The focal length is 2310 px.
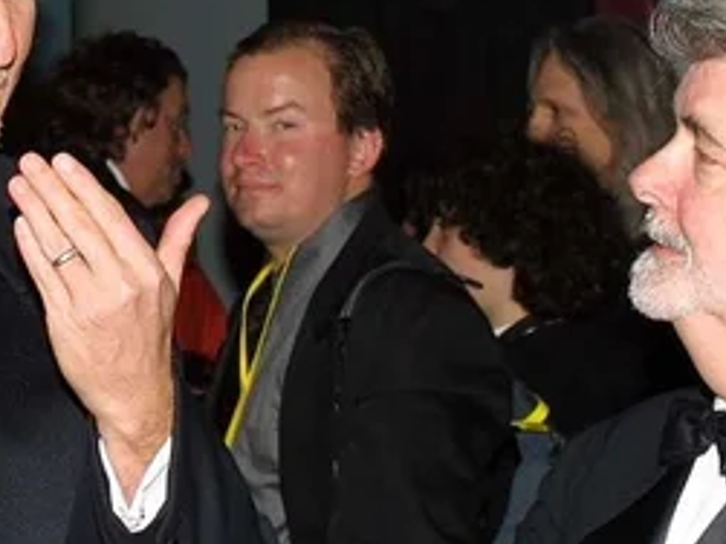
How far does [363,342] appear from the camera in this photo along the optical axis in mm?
3674

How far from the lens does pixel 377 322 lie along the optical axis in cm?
369

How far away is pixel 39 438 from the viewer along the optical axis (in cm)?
238

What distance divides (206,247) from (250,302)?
122 inches

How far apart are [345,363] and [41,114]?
2.03 meters

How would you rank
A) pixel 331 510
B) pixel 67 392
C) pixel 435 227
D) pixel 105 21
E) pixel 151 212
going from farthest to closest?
pixel 105 21 → pixel 151 212 → pixel 435 227 → pixel 331 510 → pixel 67 392

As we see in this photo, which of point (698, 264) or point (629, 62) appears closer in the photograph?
point (698, 264)

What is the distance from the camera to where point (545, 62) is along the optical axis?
506 centimetres

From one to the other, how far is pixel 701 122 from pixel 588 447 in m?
0.48

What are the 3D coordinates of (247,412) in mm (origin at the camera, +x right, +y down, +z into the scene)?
(-193, 234, 3849)

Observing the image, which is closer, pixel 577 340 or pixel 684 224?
pixel 684 224

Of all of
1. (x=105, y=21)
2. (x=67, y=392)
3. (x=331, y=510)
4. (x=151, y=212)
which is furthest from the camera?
(x=105, y=21)

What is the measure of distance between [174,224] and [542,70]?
2784 millimetres

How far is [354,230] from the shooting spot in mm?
3942

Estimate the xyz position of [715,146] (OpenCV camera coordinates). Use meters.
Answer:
(0.37, -0.13, 2.43)

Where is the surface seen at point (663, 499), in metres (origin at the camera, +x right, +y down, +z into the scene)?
(0.33, 0.25, 2.53)

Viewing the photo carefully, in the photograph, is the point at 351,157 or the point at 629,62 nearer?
the point at 351,157

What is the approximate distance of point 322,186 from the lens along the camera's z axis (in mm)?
4053

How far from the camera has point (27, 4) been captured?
7.78ft

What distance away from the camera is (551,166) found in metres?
4.36

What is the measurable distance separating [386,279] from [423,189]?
864 millimetres

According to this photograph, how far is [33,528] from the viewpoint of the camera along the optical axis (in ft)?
7.69

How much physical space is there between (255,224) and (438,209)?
1.63 ft
